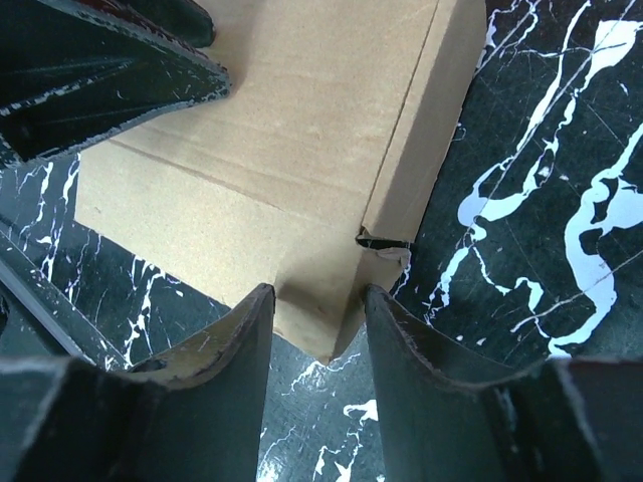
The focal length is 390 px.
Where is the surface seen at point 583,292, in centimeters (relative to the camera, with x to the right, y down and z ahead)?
(9.5, 1.7, 14.3)

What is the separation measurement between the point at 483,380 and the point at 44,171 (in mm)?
375

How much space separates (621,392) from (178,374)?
0.06 m

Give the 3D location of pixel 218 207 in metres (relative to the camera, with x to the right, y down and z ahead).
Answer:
(-0.045, -0.016, 0.164)

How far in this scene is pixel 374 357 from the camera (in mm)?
123

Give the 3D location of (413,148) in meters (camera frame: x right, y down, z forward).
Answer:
(0.030, -0.033, 0.132)

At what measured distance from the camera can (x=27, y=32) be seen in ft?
0.37

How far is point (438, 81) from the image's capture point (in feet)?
0.43

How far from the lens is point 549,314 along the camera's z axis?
0.486 feet

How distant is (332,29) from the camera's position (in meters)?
0.14

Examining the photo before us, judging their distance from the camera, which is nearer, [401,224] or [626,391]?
[626,391]

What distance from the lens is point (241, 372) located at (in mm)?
88

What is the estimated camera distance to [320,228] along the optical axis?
0.458 feet

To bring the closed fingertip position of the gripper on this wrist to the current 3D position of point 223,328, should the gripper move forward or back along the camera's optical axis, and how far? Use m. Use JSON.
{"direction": "back", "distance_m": 0.050}

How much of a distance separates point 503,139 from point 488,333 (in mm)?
79

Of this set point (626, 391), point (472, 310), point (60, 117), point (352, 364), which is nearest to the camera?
point (626, 391)

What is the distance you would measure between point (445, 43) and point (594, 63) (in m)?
0.07

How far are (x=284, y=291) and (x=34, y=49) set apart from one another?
4.31 inches

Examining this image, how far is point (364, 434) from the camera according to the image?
179mm

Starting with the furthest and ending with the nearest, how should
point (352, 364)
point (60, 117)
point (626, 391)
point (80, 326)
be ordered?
point (80, 326), point (352, 364), point (60, 117), point (626, 391)

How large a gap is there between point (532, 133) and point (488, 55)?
39 millimetres

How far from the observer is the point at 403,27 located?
0.13 m

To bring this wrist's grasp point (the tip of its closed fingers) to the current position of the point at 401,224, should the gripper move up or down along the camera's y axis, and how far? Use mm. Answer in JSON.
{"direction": "up", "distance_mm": 27}

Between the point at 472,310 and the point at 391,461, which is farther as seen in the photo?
the point at 472,310

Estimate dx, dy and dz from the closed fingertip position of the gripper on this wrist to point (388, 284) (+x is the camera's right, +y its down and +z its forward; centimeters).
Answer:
(2.8, -0.3, 1.8)

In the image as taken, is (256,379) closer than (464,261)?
Yes

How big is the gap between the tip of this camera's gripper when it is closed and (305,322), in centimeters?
1.1
